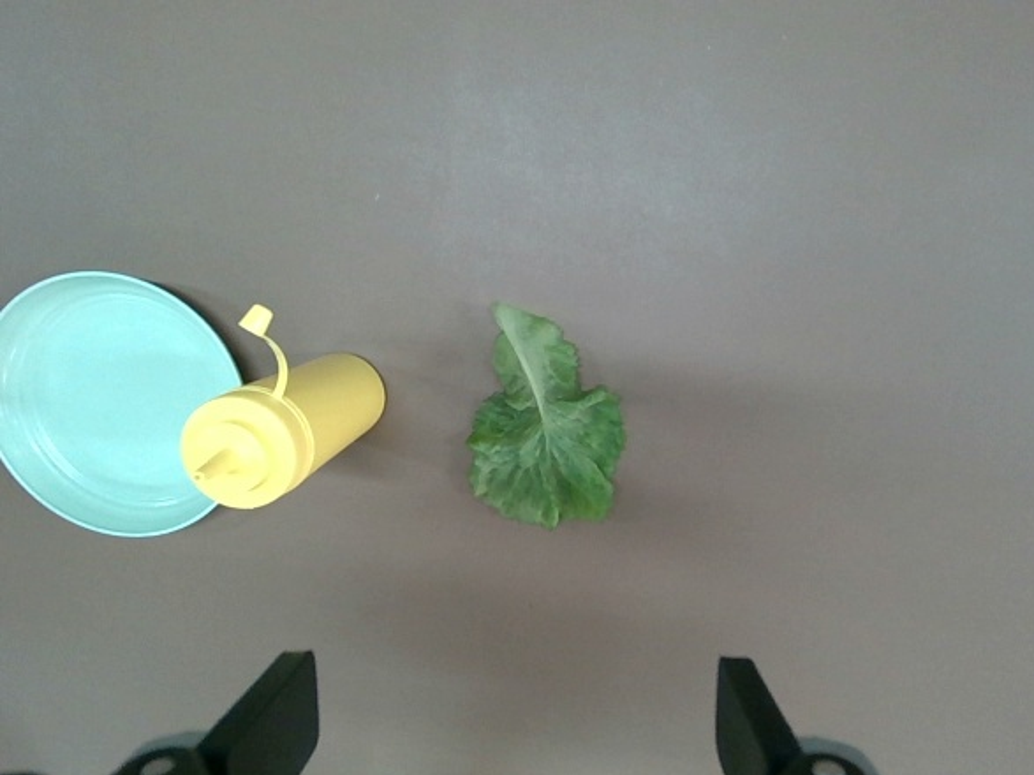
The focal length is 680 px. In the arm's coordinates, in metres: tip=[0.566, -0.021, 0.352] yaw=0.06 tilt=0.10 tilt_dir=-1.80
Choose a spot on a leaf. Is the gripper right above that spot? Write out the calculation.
Leaf: pixel (546, 441)
Going straight down, the gripper lands at: (562, 409)
Error right in the image ~ -0.011 m
Error up in the image ~ -0.023 m
Image right, in the arm's axes = (cos(yaw), sin(yaw)) = (cos(0.06), sin(0.06)) = (0.998, 0.060)
Image up, in the arm's axes = (-sin(yaw), cos(yaw)) = (-0.060, 0.998)
Move = error right * image right + error up * image up = -0.011 * (0.998, 0.060) + (-0.023) * (-0.060, 0.998) = (-0.010, -0.024) m
New position = tip + move = (0.566, -0.021) + (-0.010, -0.024) = (0.556, -0.045) m
Distance to move = sqrt((-0.010)**2 + (-0.024)**2) = 0.026 m
Lined up (within 0.02 m)? 0.026 >= 0.02, so no
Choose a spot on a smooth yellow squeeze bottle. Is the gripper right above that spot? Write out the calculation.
Smooth yellow squeeze bottle: pixel (265, 435)
Going straight down, the gripper lands at: (562, 409)
Error right in the image ~ -0.149 m
Error up in the image ~ 0.015 m (measured in the arm's xy plane; from this camera angle, the point appears below the landing spot)
Image right, in the arm's axes = (cos(yaw), sin(yaw)) = (cos(0.06), sin(0.06)) = (0.998, 0.060)
Image up, in the arm's axes = (-sin(yaw), cos(yaw)) = (-0.060, 0.998)
Move = error right * image right + error up * image up = -0.149 * (0.998, 0.060) + 0.015 * (-0.060, 0.998) = (-0.150, 0.006) m
New position = tip + move = (0.566, -0.021) + (-0.150, 0.006) = (0.416, -0.015) m
Distance to move = sqrt((-0.150)**2 + 0.006**2) = 0.150 m
Lined up (within 0.02 m)? 0.150 >= 0.02, so no
